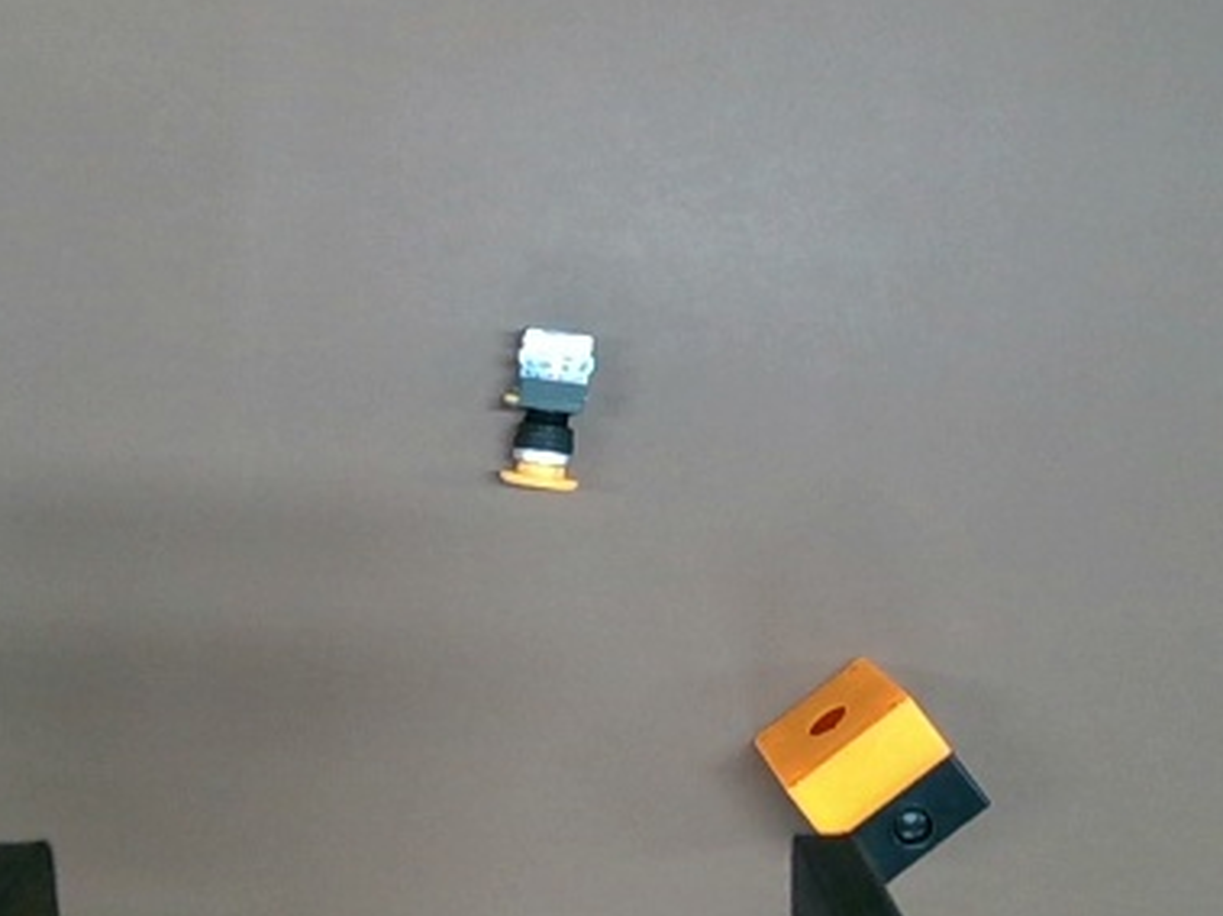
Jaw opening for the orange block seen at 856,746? About 7.1 centimetres
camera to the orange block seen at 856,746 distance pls About 56.8 centimetres
